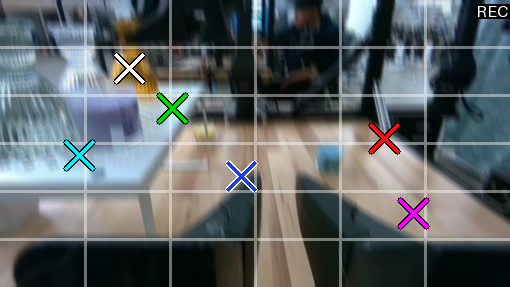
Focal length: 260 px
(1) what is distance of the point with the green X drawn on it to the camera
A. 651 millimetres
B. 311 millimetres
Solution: B
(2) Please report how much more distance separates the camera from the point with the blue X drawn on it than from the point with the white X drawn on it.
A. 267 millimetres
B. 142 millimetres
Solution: B
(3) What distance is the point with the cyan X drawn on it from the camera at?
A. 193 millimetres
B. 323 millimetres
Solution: A
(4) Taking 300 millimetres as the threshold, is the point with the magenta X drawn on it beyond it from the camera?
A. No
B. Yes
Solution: B
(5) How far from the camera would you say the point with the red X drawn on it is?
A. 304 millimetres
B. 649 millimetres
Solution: B
